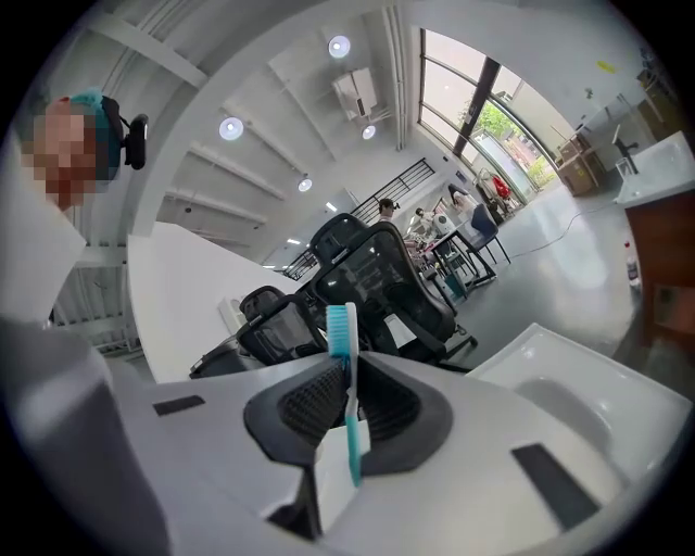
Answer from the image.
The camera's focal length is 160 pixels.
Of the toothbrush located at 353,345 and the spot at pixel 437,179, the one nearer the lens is the toothbrush located at 353,345.
